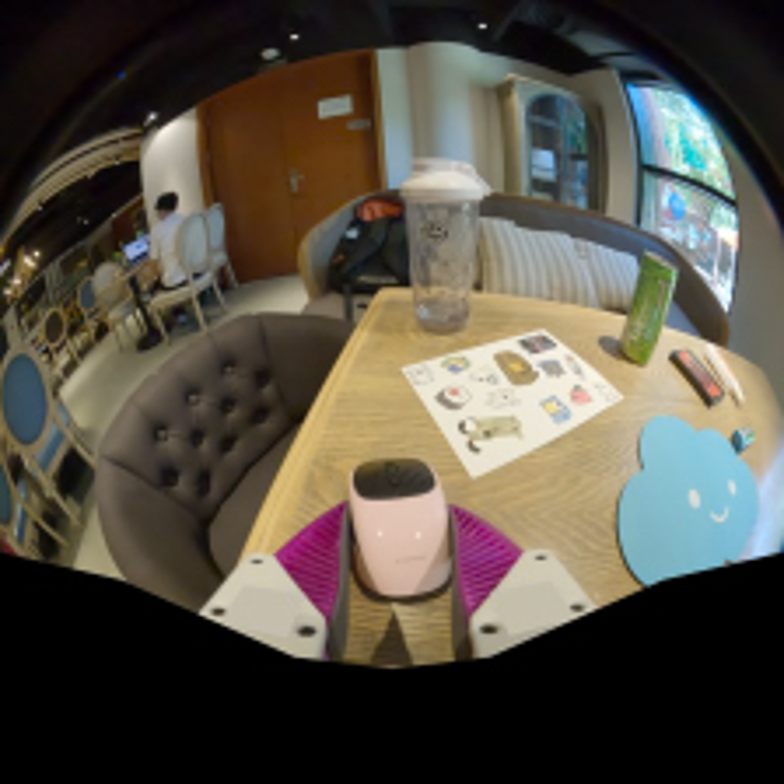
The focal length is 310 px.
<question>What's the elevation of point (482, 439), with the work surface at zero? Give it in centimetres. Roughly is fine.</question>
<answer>about 0 cm</answer>
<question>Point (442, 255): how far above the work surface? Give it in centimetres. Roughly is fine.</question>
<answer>about 11 cm</answer>
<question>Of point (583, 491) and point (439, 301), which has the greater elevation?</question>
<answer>point (439, 301)</answer>
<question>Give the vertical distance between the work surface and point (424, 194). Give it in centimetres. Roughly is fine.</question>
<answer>about 18 cm</answer>
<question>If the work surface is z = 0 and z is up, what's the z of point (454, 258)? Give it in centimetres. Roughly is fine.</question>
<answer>about 10 cm</answer>
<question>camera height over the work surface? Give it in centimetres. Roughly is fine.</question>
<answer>about 21 cm</answer>
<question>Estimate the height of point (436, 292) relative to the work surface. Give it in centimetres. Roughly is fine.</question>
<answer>about 6 cm</answer>
